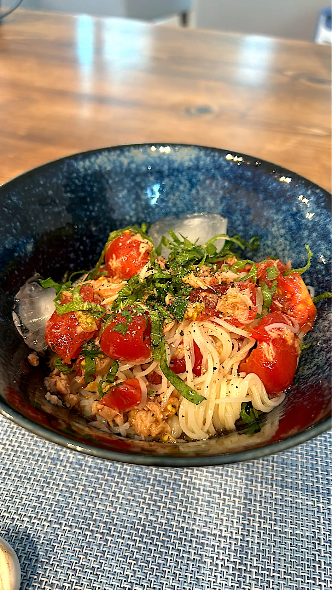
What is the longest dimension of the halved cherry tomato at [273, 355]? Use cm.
~3.3 centimetres
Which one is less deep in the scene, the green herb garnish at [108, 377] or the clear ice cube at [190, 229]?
the green herb garnish
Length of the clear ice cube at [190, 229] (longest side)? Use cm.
~3.8 centimetres
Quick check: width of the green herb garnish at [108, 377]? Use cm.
~0.6 centimetres
